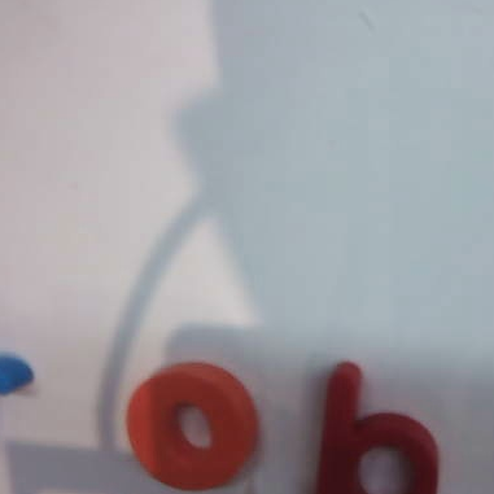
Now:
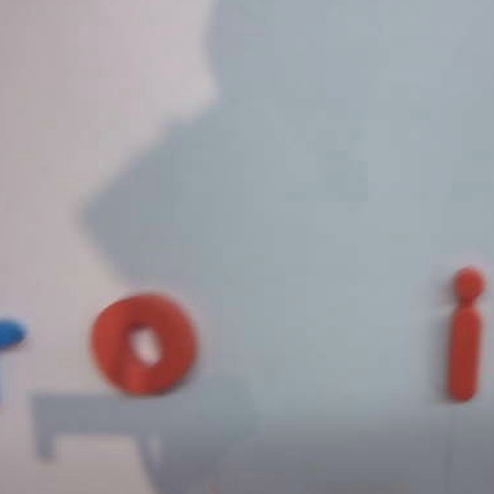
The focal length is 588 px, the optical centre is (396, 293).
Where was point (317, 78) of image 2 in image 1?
[458, 126]
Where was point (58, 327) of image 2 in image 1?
[67, 380]
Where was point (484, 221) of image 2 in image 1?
out of view
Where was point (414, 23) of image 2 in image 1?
out of view
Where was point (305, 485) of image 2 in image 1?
out of view
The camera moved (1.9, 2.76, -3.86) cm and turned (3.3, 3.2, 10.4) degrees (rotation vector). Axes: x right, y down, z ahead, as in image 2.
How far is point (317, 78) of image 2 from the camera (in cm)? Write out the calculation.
In image 1: (458, 126)
Lens distortion: small
Without the rotation = (458, 126) rotated by (-3.3, -3.2, -10.4) degrees = (397, 157)
Parallax in x = 397 - 317 = 80 px
Pixels from centre = 397 - 396 = 1 px
Depth = (focal length · move right - pixels from centre · move ahead) / parallax = (588 · 1.9 - 1 · (-3.86)) / 80 = (1117.2 - (-3.86)) / 80 = 1121.06 / 80 = 14.0 cm
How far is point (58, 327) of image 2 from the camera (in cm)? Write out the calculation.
In image 1: (67, 380)
Lens distortion: small
Without the rotation = (67, 380) rotated by (-3.3, -3.2, -10.4) degrees = (43, 482)
Parallax in y = 482 - 327 = 155 px
Pixels from centre = 482 - 293 = 189 px
Depth = (focal length · move down - pixels from centre · move ahead) / parallax = (588 · 2.76 - 189 · (-3.86)) / 155 = (1622.88 - (-729.54)) / 155 = 2352.42 / 155 = 15.2 cm
